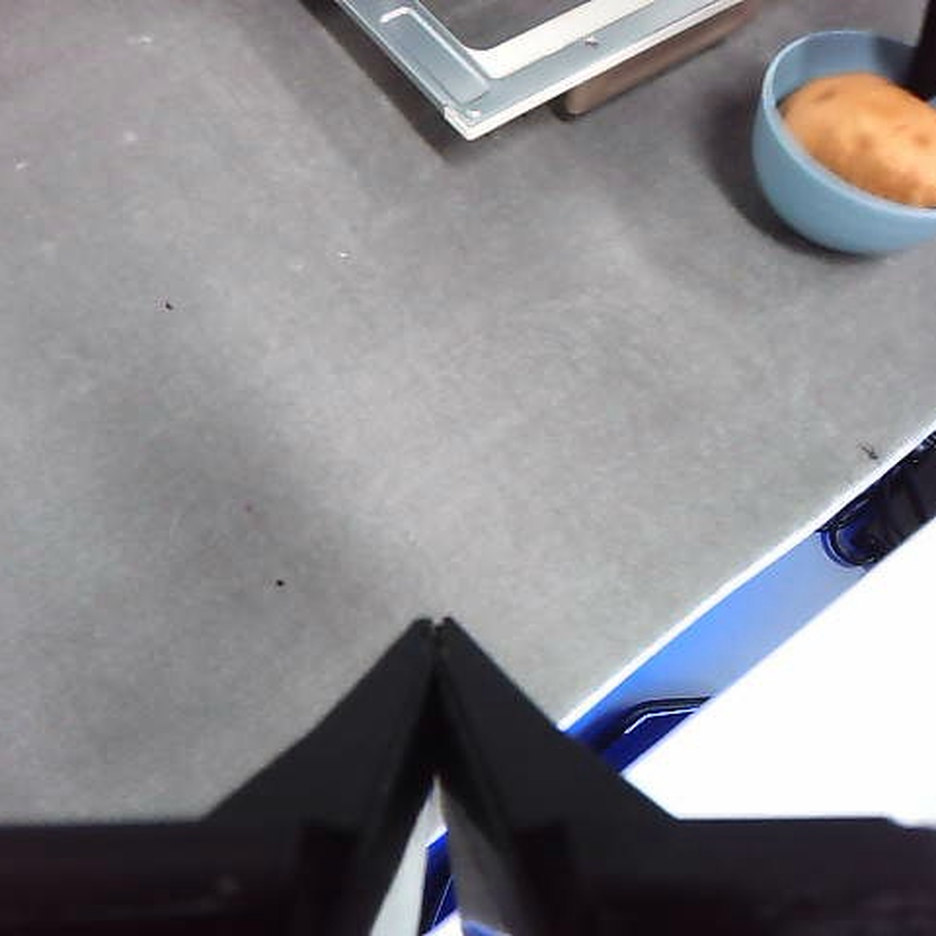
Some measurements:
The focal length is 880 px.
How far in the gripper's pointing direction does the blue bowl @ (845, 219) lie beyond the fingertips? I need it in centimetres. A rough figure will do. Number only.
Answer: 32
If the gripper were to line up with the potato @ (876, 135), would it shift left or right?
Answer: right
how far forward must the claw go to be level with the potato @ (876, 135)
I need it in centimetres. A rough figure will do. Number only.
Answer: 33
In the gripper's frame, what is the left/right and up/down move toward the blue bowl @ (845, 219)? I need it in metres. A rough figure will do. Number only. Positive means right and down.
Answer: [0.19, -0.04]
